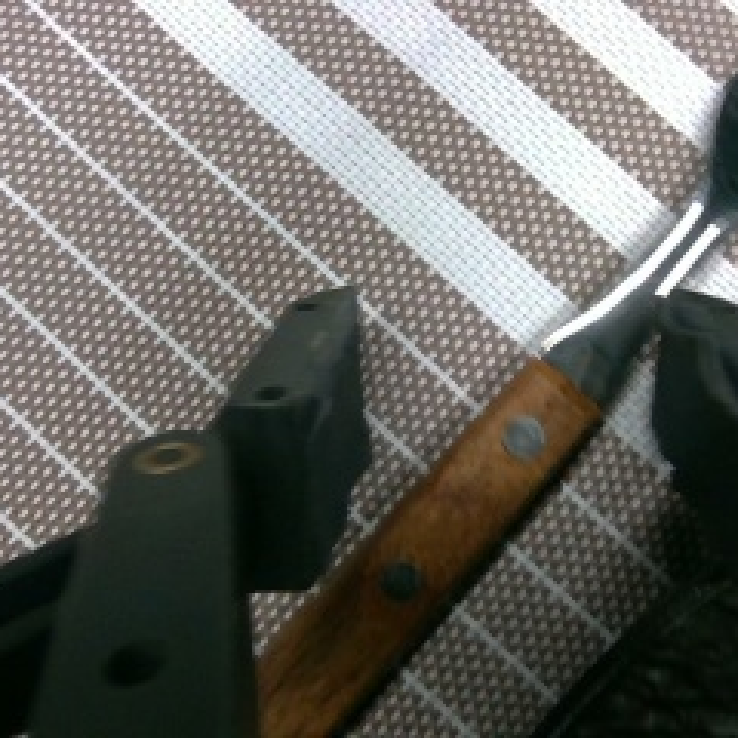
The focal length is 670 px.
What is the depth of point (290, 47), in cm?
11.5
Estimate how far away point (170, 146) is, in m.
0.113
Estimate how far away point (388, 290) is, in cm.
11.1
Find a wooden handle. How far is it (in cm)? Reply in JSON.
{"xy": [339, 650], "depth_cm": 9.6}
